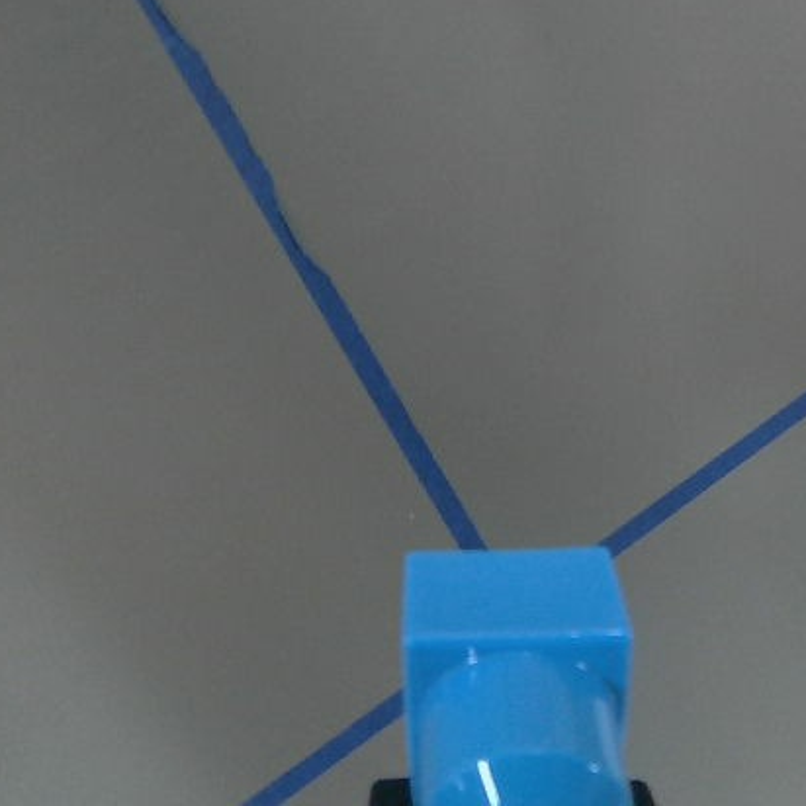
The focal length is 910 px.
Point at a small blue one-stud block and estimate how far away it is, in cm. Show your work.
Position in the image: (517, 638)
Edge pixels: (405, 676), (628, 676)
Apparent size = 628 - 405 = 223 px
True size ≈ 3.5 cm
Distance from the camera = focal length · true size / apparent size = 910 · 3.5 / 223 = 14.3 cm
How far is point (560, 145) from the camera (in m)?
0.370
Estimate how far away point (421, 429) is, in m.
0.363
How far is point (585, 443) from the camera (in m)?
0.386
